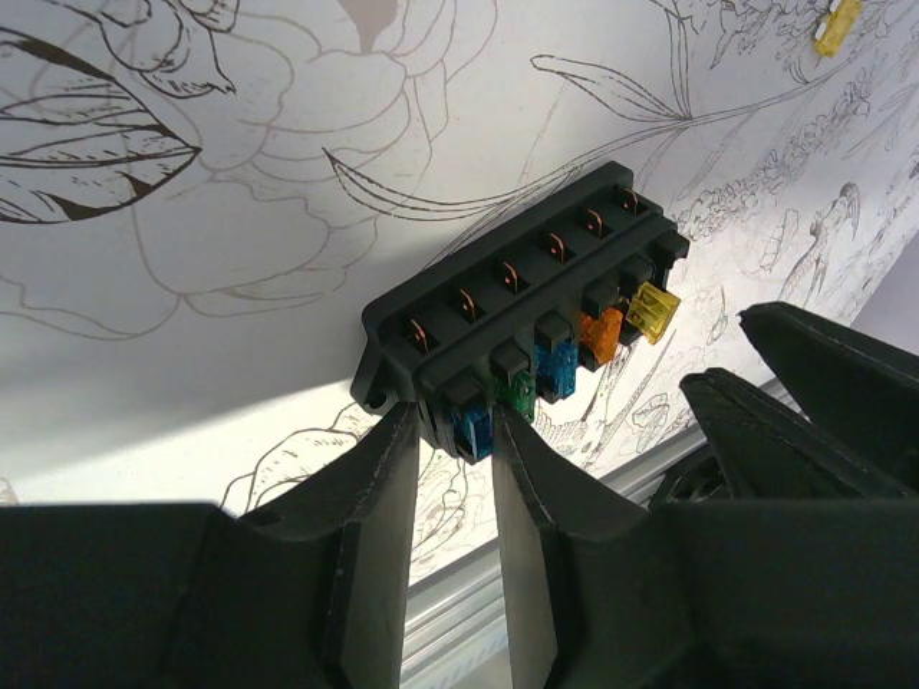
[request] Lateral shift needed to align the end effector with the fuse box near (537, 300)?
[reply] right by 2.7 cm
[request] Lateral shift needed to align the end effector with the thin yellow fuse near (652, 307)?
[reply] right by 6.2 cm
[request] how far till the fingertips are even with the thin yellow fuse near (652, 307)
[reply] about 3.1 cm
